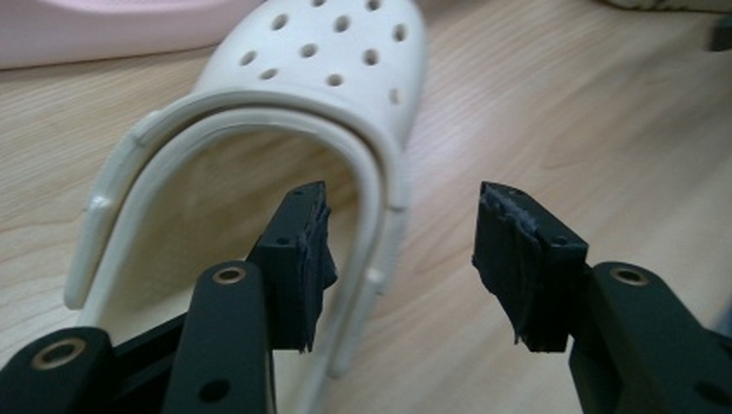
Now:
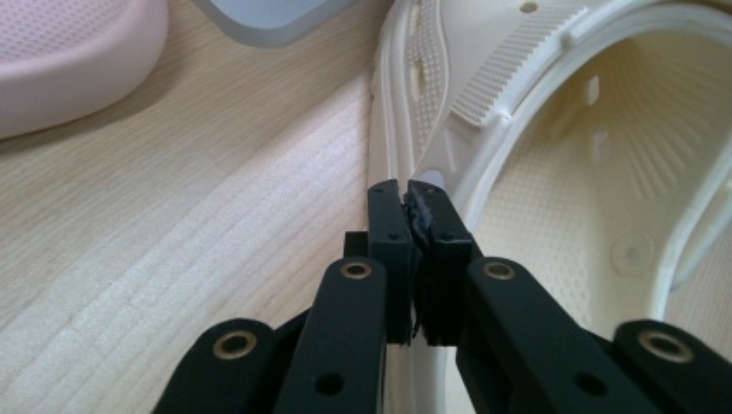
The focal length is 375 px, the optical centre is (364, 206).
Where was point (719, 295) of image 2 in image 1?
[681, 241]
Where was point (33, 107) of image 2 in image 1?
[183, 32]
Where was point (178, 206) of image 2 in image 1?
hidden
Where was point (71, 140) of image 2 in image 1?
[198, 59]
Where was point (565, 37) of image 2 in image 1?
moved
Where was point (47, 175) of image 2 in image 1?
[182, 77]
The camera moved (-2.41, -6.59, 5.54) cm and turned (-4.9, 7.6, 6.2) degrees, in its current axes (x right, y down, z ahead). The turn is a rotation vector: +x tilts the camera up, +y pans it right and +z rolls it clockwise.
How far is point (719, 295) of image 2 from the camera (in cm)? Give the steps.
Match in image 1: (681, 241)
Lens distortion: small
Corrected for the turn = (681, 241) rotated by (4.9, -7.6, -6.2) degrees = (604, 178)
Disparity in y = 178 - 295 = -117 px
Pixels from centre = 178 - 206 = -28 px
Depth = (focal length * move down - pixels from centre * move ahead) / disparity = (375 * (-6.59) - (-28) * 5.54) / (-117) = (-2471.25 - (-155.12)) / (-117) = -2316.13 / (-117) = 19.8 cm
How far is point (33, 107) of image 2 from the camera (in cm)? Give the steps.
Match in image 1: (183, 32)
Lens distortion: small
Corrected for the turn = (183, 32) rotated by (4.9, -7.6, -6.2) degrees = (84, 1)
Disparity in y = 1 - 107 = -106 px
Pixels from centre = 1 - 206 = -205 px
Depth = (focal length * move down - pixels from centre * move ahead) / disparity = (375 * (-6.59) - (-205) * 5.54) / (-106) = (-2471.25 - (-1135.7)) / (-106) = -1335.55 / (-106) = 12.6 cm
